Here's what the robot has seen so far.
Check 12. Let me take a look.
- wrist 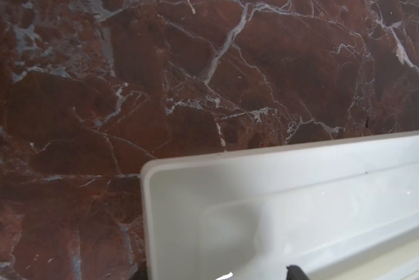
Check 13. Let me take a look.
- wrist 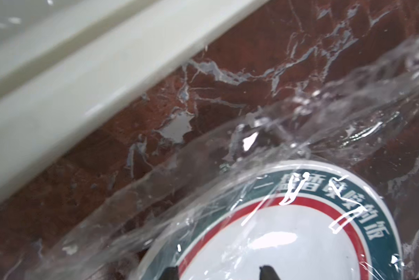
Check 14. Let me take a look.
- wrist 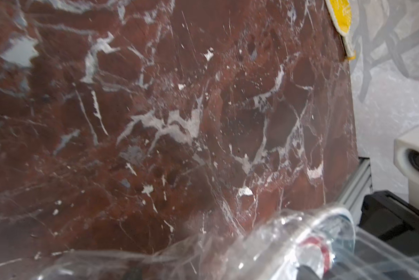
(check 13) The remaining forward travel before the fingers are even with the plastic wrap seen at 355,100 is 14 cm.
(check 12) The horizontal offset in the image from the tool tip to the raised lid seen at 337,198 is 6 cm to the right.
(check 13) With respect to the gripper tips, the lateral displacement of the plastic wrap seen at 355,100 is 12 cm to the right.
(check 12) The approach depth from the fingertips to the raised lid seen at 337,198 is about 4 cm.
